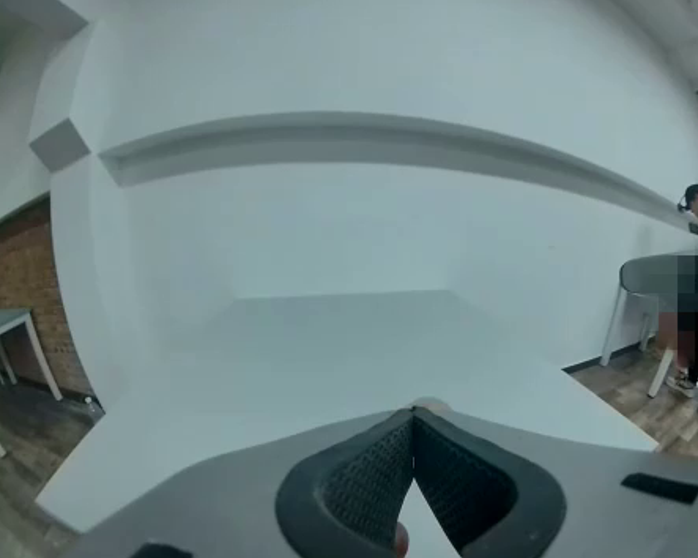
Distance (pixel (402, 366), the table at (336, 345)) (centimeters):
21
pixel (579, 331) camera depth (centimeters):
124
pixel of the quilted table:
not found
